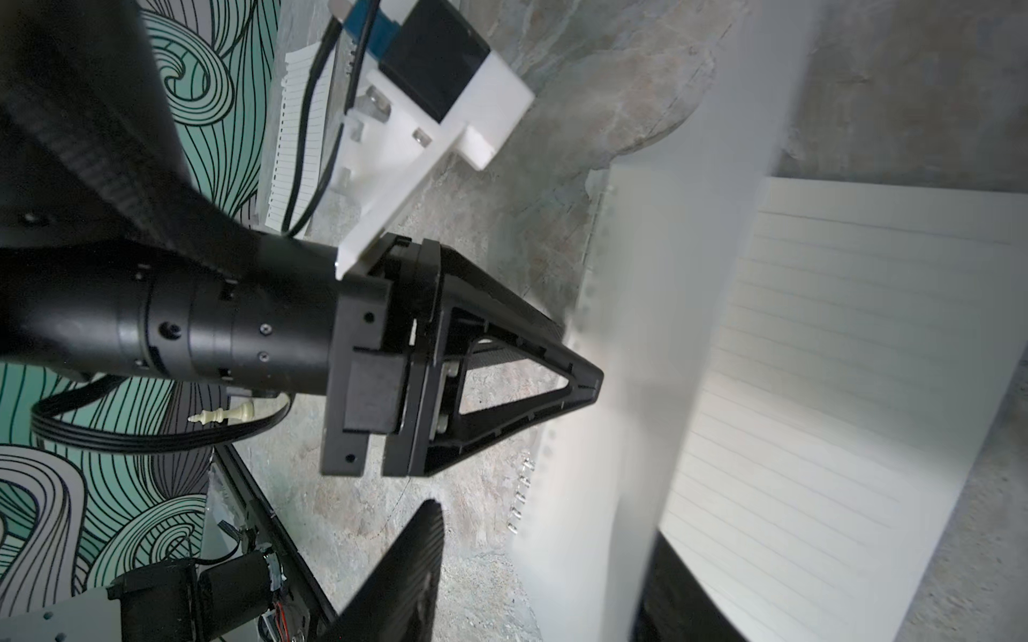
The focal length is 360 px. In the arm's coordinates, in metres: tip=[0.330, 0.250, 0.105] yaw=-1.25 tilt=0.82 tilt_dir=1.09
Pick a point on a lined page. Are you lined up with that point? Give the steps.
Lined page: at (869, 339)
Where the gripper would land if lowered straight down: (649, 446)
Error right in the picture ≈ 0.080 m
Error up in the picture ≈ 0.046 m
Picture right, in the arm's axes = (cos(yaw), sin(yaw)) = (cos(-1.25), sin(-1.25)) = (0.315, -0.949)
Picture up, in the arm's axes = (-sin(yaw), cos(yaw)) = (0.949, 0.315)
Move = error right · picture right + error up · picture up = 0.080 · (0.315, -0.949) + 0.046 · (0.949, 0.315) = (0.069, -0.061) m
Goal = tip + move = (0.330, 0.250) + (0.069, -0.061) = (0.399, 0.189) m
Length of the move = √(0.069² + (-0.061)²) = 0.092 m
Lined up (within 0.02 m)? 0.092 ≥ 0.02, so no
